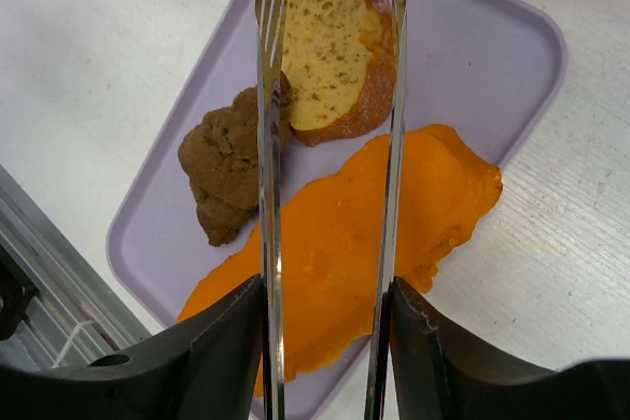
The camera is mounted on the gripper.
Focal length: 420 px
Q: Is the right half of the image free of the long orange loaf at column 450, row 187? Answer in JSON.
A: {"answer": "no"}
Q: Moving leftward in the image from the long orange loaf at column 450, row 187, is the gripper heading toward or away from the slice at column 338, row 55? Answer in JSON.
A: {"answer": "toward"}
